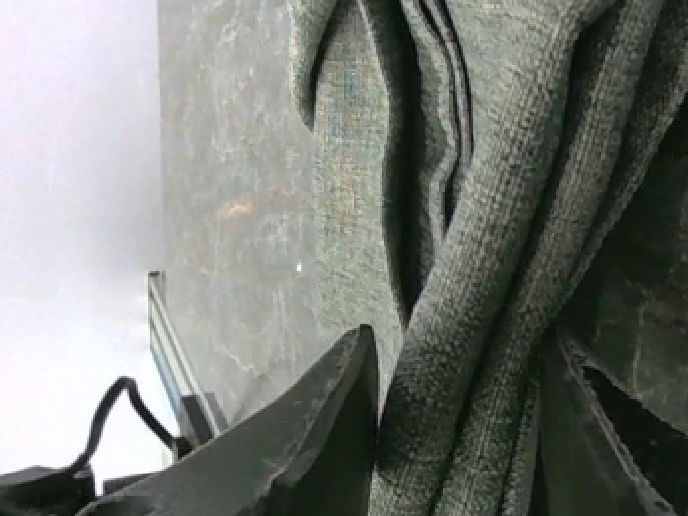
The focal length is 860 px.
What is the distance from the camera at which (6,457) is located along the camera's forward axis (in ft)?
2.702

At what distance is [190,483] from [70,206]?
720mm

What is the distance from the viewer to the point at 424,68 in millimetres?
181

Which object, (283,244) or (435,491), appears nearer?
(435,491)

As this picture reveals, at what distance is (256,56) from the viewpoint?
0.397 m

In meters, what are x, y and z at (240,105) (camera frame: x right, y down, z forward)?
(-0.049, -0.075, 0.432)

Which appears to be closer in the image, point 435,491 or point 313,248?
point 435,491

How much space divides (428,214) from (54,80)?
2.006 ft

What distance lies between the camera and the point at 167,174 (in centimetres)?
66.6

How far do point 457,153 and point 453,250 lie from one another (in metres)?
0.043

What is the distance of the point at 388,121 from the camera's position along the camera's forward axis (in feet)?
0.631

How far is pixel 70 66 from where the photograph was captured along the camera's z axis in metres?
0.728

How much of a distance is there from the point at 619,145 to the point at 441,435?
0.178 feet

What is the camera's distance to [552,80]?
123 millimetres

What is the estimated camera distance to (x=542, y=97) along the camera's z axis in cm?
12.3

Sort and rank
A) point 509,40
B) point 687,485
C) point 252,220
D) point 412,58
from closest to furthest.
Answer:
point 687,485, point 509,40, point 412,58, point 252,220

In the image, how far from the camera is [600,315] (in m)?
0.161

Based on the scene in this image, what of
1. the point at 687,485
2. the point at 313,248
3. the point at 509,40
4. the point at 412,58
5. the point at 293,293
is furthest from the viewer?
the point at 293,293

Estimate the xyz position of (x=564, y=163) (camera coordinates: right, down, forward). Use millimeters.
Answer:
(34, -14, 127)

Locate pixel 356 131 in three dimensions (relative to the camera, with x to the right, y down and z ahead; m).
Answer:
(0.004, -0.031, 0.212)

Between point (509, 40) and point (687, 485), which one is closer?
point (687, 485)

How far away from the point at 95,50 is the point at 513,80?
0.657m

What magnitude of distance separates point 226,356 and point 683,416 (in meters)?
0.394
